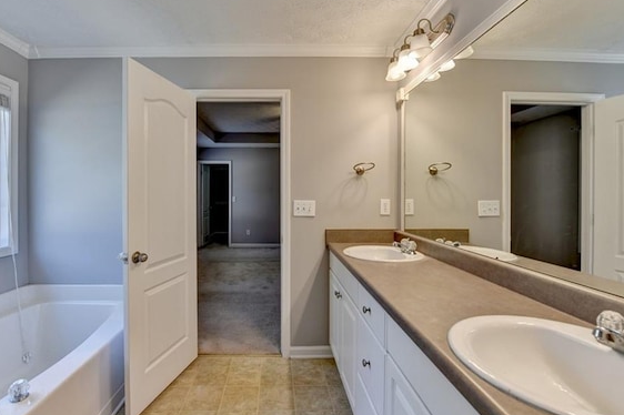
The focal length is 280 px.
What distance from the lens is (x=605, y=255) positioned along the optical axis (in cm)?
93

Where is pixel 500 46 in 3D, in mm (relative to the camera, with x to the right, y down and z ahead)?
(822, -714, 1269)

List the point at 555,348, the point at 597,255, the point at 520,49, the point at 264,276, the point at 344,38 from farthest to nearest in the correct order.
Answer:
the point at 264,276
the point at 344,38
the point at 520,49
the point at 597,255
the point at 555,348

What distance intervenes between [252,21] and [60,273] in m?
2.35

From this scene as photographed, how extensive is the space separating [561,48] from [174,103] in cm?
195

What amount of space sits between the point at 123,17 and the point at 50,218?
5.18 feet

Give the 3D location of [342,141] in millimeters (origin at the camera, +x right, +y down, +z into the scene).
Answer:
(221, -504, 2124)

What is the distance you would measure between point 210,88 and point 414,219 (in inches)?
70.1

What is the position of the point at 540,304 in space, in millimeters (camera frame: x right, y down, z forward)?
(768, 328, 1005)

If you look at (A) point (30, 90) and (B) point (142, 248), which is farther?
(A) point (30, 90)

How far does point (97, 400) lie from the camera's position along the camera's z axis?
1.39 meters

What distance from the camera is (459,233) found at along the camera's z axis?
160 cm

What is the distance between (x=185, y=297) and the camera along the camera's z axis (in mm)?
1928

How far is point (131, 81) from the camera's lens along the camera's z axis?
4.75 feet

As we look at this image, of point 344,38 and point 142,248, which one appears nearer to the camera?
point 142,248

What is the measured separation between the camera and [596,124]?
3.04 feet

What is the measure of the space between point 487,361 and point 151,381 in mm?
1754

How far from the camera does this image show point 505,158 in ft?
4.31

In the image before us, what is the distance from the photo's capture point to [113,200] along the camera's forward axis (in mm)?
2073

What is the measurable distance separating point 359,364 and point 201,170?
6.05 metres

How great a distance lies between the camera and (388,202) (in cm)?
216

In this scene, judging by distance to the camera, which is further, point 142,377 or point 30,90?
point 30,90

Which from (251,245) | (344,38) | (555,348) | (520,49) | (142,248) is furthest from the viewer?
(251,245)
